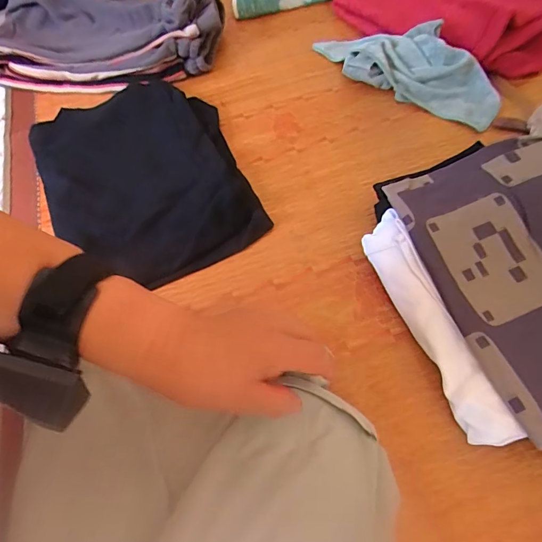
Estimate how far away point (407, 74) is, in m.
0.573
